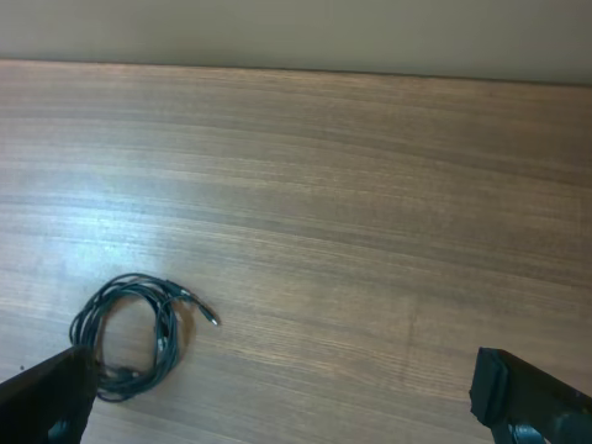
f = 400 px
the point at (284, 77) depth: 0.56 meters.
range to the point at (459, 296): 0.44 meters.
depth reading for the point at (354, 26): 0.48 meters.
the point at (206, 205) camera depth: 0.52 meters.
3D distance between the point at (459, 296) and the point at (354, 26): 0.34 meters.
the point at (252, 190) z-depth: 0.51 meters.
